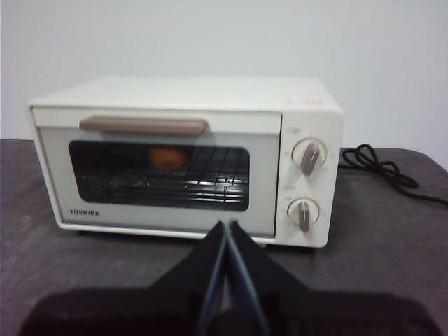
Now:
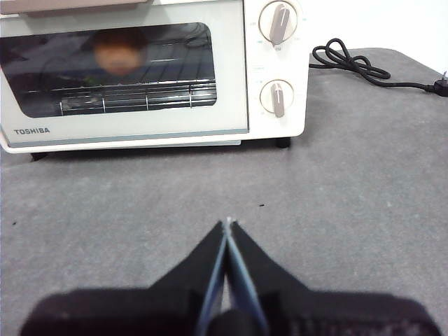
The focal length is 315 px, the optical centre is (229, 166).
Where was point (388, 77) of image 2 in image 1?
[416, 186]
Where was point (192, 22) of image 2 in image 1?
[235, 146]
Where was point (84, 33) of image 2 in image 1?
[145, 144]
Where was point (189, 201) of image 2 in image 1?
hidden
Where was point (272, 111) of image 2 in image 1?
[298, 224]
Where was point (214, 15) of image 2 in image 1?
[254, 143]
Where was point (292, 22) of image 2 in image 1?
[321, 156]
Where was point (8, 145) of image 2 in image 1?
[61, 221]
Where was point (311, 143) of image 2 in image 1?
[334, 252]
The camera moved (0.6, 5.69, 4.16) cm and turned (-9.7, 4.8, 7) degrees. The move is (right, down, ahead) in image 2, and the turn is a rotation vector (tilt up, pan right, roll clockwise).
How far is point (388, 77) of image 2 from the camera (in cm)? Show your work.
Match in image 1: (416, 186)
Lens distortion: small
Corrected for the turn = (416, 186) rotated by (9.7, -4.8, -7) degrees = (381, 112)
Shift in y = 112 - 77 = 35 px
Pixels from centre = 112 - 166 = -54 px
Depth = (focal length × move down - pixels from centre × move ahead) / shift = (315 × 5.69 - (-54) × 4.16) / 35 = (1792.35 - (-224.64)) / 35 = 2016.99 / 35 = 57.6 cm
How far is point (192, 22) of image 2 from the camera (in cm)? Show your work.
Match in image 1: (235, 146)
Lens distortion: small
Corrected for the turn = (235, 146) rotated by (9.7, -4.8, -7) degrees = (203, 92)
Shift in y = 92 - 22 = 70 px
Pixels from centre = 92 - 166 = -74 px
Depth = (focal length × move down - pixels from centre × move ahead) / shift = (315 × 5.69 - (-74) × 4.16) / 70 = (1792.35 - (-307.84)) / 70 = 2100.19 / 70 = 30.0 cm
